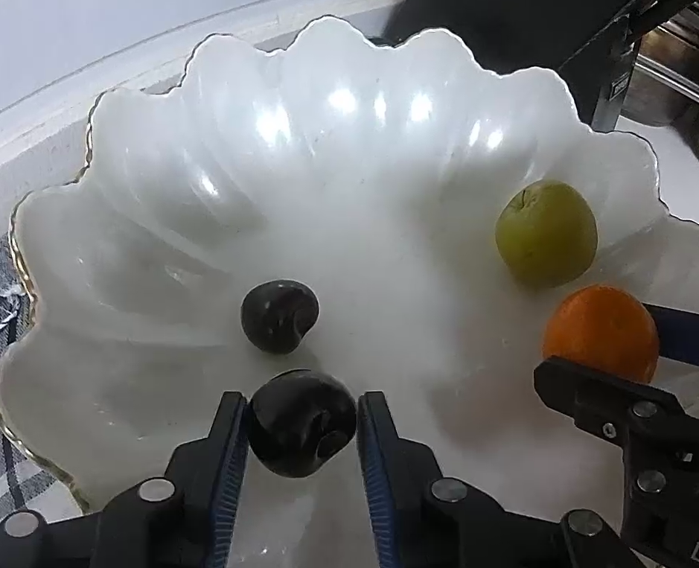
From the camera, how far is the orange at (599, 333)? Approximately 133 millimeters.
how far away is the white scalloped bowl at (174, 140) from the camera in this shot 180 millimeters or so.
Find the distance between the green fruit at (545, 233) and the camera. It's roughly 181 millimeters from the lens.
